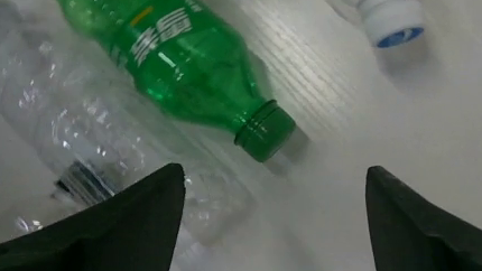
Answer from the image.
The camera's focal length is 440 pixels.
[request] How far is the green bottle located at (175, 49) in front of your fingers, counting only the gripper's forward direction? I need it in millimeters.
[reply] 87
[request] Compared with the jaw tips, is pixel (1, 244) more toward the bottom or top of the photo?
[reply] bottom
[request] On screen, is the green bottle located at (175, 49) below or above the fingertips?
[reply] above
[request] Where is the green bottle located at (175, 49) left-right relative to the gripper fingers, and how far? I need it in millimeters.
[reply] left by 52
